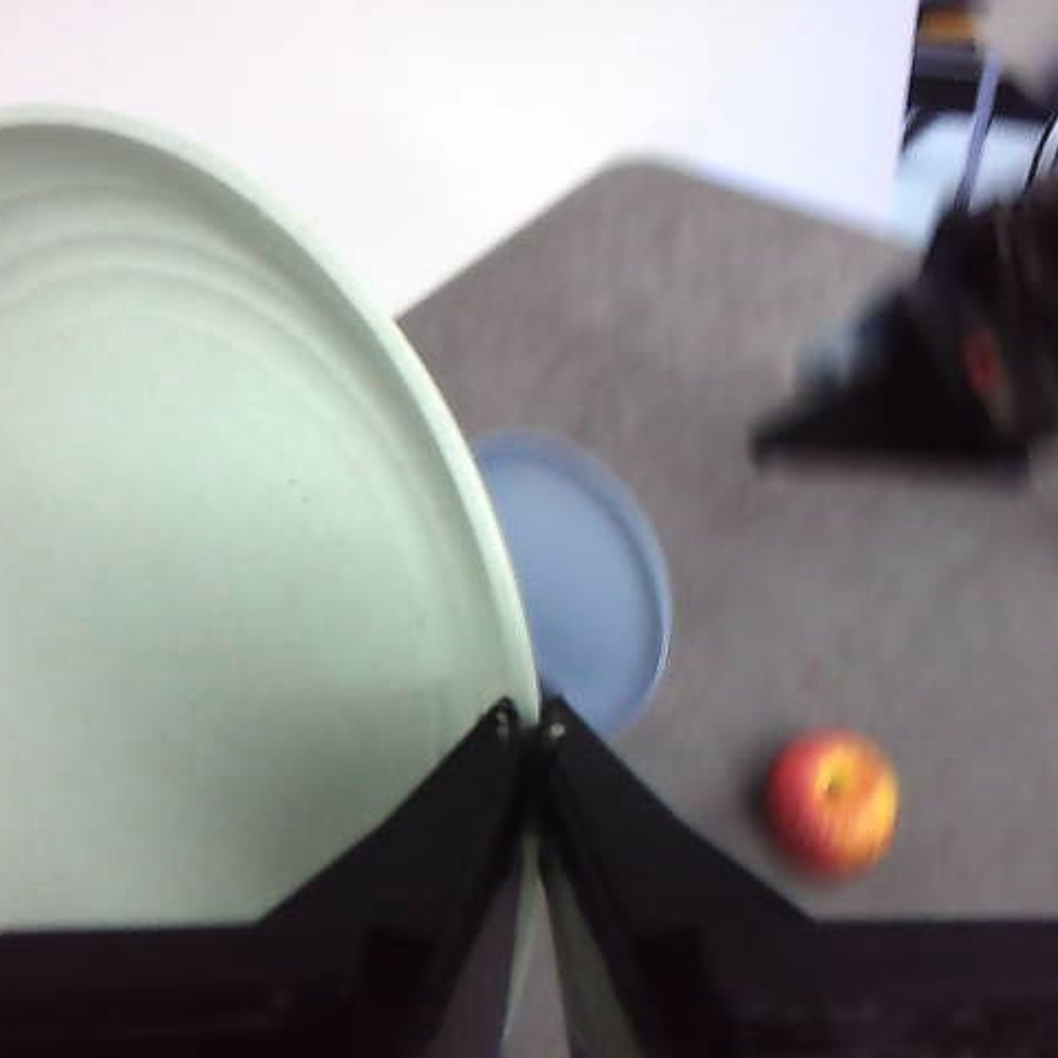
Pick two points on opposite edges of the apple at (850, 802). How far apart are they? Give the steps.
Actual size: about 7.4 cm
Endpoints: (765, 802), (898, 802)
Apparent size = 898 - 765 = 133 px
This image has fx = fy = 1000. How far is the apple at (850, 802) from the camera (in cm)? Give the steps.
Depth = focal length * actual size / apparent size = 1000 * 7.4 / 133 = 55.6 cm
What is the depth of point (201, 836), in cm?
18.3
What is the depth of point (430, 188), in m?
0.952
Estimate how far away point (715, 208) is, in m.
1.065
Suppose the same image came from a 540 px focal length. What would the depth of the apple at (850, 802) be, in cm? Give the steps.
Depth = focal length * actual size / apparent size = 540 * 7.4 / 133 = 30.0 cm
